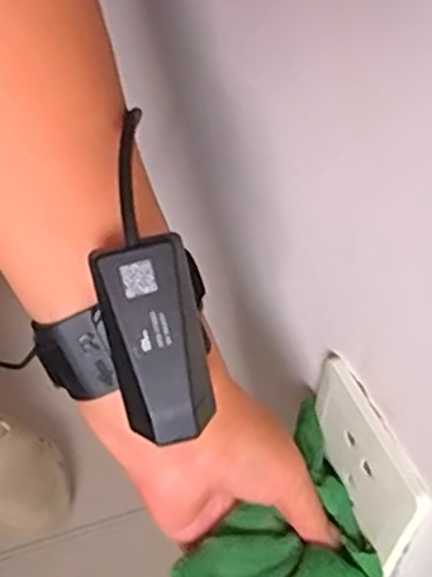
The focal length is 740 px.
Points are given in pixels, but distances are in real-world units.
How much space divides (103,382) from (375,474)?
13.6 centimetres

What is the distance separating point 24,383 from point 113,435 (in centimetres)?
51.9

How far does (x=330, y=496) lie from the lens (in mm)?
375

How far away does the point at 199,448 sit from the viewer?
31.4cm

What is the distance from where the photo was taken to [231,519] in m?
0.36

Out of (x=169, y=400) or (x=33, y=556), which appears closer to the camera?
(x=169, y=400)

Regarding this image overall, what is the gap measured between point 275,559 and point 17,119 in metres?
0.23

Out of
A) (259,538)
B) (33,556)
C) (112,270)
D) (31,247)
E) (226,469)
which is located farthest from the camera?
(33,556)

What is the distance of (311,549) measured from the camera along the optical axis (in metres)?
0.35

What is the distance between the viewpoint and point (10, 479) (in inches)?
27.20

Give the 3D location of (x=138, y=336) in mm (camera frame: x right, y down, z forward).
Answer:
(-26, 17, 249)

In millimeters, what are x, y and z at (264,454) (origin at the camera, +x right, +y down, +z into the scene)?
(21, 74, 325)

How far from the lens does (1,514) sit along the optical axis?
681 mm

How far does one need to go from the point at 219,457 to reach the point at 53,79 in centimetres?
16.6

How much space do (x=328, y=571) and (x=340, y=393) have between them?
0.09m

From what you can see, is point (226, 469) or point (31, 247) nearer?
point (31, 247)

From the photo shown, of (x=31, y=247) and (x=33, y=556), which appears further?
(x=33, y=556)

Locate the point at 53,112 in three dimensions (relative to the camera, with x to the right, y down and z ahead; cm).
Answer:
(-5.7, -6.1, 26.1)

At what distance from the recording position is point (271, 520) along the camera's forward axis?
35.8 centimetres

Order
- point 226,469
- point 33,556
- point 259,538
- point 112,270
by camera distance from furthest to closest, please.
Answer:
point 33,556 → point 259,538 → point 226,469 → point 112,270

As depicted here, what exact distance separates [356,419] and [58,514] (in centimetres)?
44.1

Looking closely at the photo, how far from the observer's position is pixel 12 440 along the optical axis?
27.98 inches

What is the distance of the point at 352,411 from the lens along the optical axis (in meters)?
0.34
